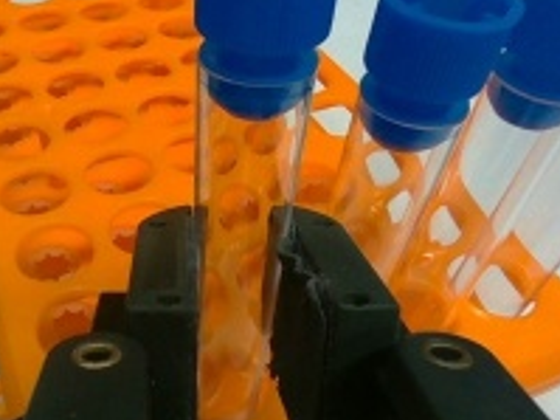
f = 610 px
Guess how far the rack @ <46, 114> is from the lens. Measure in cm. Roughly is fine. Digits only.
17
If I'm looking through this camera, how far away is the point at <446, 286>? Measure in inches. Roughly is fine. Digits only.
5
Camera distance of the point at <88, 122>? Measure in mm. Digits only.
177
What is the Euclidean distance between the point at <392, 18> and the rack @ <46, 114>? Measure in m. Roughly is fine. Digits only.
0.13
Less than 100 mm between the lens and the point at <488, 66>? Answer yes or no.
Yes.
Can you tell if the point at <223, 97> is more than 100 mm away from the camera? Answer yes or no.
No.
